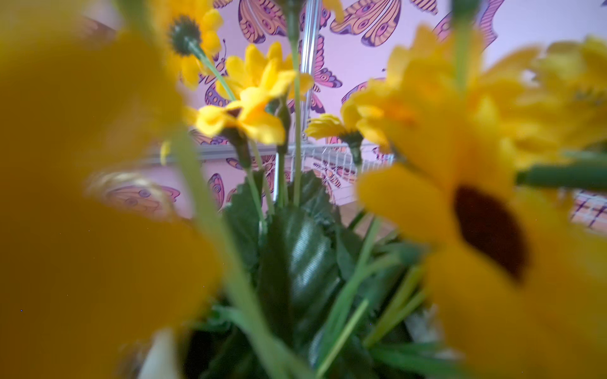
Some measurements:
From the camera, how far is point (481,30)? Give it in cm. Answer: 37.2
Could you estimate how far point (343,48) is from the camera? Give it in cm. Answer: 57.2
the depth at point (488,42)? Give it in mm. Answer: 370
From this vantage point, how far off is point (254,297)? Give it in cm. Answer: 6.7
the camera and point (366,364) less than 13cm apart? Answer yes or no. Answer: yes
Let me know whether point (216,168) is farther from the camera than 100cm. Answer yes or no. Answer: no
